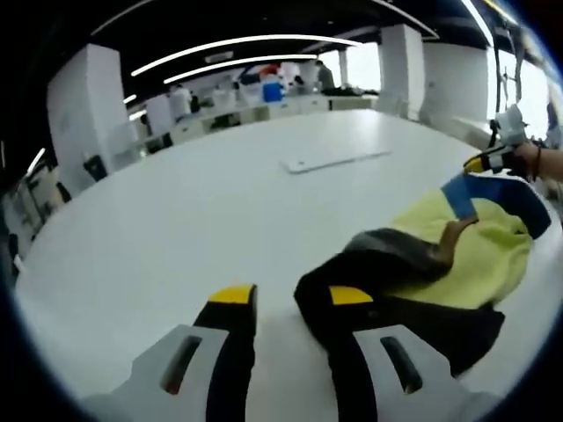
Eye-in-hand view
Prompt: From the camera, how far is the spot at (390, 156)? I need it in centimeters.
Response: 35.9 cm

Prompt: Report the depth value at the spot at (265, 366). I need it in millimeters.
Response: 95 mm

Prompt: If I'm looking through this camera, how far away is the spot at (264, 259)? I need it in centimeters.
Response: 17.8 cm

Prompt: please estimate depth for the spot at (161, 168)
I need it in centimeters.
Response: 48.1 cm

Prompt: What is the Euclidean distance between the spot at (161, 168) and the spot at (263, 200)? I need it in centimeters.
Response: 43.8 cm

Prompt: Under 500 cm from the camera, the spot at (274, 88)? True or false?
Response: true

